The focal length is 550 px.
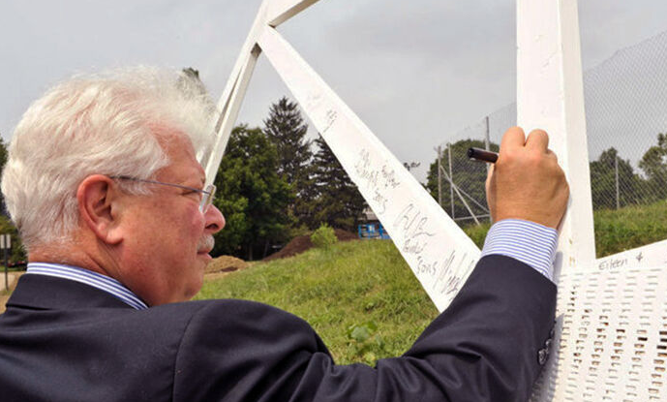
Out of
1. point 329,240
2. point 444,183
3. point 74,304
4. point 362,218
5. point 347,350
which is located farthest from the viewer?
point 362,218

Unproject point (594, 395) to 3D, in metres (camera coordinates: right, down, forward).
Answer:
(0.41, 0.31, 0.88)

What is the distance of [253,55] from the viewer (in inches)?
112

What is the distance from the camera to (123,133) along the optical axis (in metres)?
1.01

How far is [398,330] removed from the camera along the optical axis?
3.57 metres

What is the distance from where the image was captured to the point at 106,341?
803mm

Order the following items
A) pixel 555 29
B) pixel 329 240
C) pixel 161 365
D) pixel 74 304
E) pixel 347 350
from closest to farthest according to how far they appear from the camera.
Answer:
pixel 161 365 < pixel 74 304 < pixel 555 29 < pixel 347 350 < pixel 329 240

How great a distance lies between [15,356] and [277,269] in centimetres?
880

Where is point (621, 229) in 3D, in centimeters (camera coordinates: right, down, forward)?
(217, 21, 416)

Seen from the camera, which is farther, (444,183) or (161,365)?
(444,183)

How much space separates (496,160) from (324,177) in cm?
4175

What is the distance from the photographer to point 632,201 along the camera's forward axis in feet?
18.8

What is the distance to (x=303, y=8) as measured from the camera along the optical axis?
2.32 metres

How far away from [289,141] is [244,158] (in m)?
17.1

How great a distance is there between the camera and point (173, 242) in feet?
3.47

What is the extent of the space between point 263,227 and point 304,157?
1534 cm

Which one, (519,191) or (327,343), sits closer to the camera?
(519,191)

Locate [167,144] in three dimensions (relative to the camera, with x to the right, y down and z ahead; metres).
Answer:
(-0.32, -0.11, 1.08)

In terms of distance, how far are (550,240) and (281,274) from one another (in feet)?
24.9

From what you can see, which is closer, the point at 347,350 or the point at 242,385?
the point at 242,385

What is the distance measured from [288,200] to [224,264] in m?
13.9

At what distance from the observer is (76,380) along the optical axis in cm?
80

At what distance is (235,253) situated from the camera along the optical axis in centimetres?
3495
